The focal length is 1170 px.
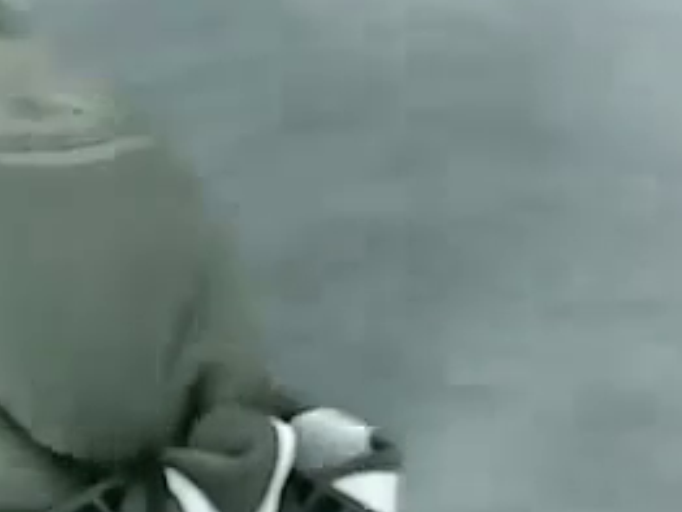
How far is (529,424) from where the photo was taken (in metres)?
0.284

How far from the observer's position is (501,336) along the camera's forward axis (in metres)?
0.289

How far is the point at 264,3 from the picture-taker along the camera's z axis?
0.310 m

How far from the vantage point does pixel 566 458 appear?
282 millimetres

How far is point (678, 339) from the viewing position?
286 millimetres

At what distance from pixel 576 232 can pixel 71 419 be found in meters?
0.181

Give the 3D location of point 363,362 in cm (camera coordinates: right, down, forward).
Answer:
(0.5, 2.6, 29.0)

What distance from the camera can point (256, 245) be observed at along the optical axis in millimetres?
297

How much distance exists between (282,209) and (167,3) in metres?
0.064

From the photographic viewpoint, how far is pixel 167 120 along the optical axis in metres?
0.305

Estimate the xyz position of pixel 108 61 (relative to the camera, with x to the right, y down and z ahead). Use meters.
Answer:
(-0.061, -0.051, 0.309)

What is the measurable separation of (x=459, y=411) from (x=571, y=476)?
0.099ft

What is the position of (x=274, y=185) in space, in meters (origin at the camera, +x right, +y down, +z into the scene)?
(-0.017, -0.018, 0.300)

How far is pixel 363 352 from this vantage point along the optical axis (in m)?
0.290

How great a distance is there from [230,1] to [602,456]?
149mm

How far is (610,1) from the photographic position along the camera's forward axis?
0.305 meters
